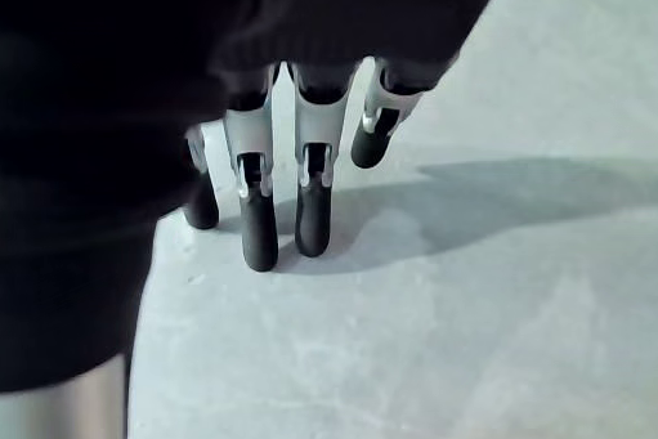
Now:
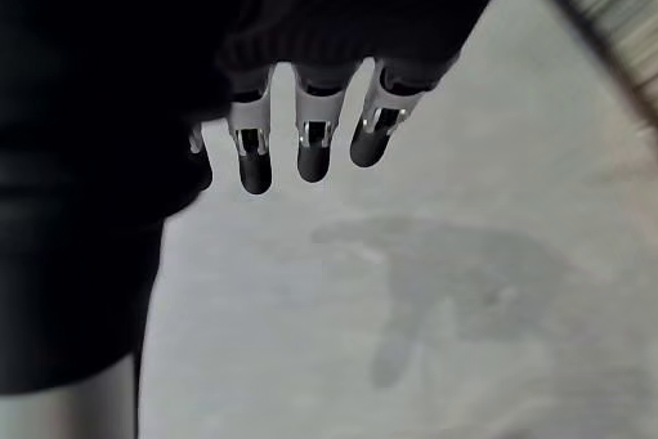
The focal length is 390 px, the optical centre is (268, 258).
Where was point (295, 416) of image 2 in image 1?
[586, 216]
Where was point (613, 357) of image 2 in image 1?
out of view
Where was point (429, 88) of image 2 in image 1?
on the gripper
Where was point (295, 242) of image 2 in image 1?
[623, 8]
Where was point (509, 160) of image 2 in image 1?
out of view
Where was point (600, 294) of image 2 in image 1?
out of view
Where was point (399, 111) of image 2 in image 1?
on the gripper
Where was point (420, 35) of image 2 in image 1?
on the gripper
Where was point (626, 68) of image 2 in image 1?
out of view
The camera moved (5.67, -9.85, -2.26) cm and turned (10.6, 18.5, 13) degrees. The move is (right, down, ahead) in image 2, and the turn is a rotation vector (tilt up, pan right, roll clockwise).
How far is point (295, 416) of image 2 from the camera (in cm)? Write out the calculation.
Match in image 1: (586, 216)
Lens distortion: small
Corrected for the turn = (586, 216) rotated by (-10.6, -18.5, -13) degrees = (407, 244)
Parallax in y = 244 − 416 = -172 px
Pixels from centre = 244 − 258 = -14 px
Depth = (focal length × move down − pixels from centre × move ahead) / parallax = (390 × (-9.85) − (-14) × (-2.26)) / (-172) = (-3841.5 − 31.64) / (-172) = -3873.14 / (-172) = 22.5 cm
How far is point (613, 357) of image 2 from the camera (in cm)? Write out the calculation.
Match in image 1: out of view, so can't triangulate
Depth by eye ≈ 32.1 cm
